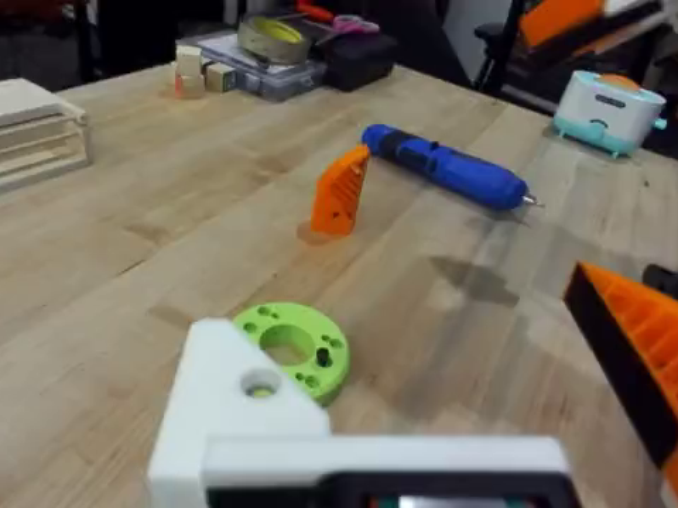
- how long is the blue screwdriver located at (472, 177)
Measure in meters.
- 0.223 m.
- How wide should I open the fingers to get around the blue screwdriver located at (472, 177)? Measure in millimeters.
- Somewhere near 39 mm.
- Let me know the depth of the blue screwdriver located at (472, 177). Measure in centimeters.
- Maybe 57.4 cm.
